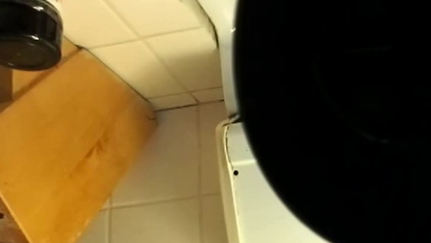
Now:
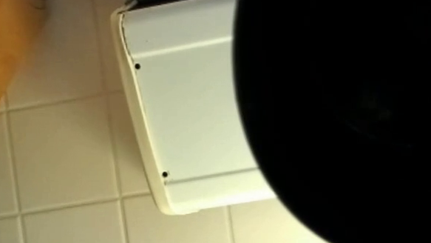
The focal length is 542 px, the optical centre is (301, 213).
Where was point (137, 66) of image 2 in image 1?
[235, 172]
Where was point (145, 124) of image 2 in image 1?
[237, 226]
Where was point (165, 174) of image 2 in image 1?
out of view
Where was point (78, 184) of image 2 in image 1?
out of view
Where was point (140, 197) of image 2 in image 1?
out of view
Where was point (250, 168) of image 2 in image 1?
out of view
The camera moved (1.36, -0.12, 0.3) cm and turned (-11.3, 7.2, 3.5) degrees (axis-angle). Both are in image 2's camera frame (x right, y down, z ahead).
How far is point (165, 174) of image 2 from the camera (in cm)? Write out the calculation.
Same point in image 1: out of view, so can't triangulate
Depth: about 46.8 cm
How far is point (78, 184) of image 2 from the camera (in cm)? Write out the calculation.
Same point in image 1: out of view, so can't triangulate
Depth: about 58.0 cm
